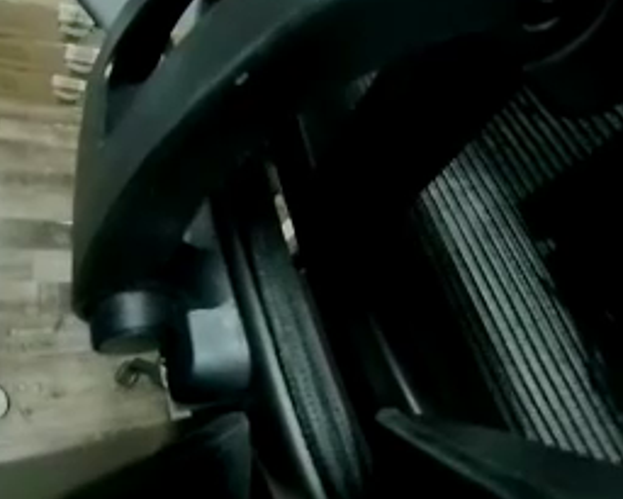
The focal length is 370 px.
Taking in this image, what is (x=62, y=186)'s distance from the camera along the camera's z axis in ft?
3.414

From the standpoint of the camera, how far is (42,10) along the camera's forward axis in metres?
0.864

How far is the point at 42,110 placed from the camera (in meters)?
1.092

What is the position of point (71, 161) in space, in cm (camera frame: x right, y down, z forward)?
(-81.4, -29.3, 109.3)

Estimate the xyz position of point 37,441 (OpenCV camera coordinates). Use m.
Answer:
(-0.659, 0.473, 0.712)

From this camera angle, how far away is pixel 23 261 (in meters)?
0.874

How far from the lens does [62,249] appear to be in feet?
3.144

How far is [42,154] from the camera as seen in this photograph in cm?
103.4

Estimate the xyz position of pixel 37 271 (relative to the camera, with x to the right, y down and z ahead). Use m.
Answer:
(-0.769, 0.068, 0.891)

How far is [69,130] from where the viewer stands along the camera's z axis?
113.2cm

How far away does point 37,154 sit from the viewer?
1.024m

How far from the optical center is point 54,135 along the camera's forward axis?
1.088 m
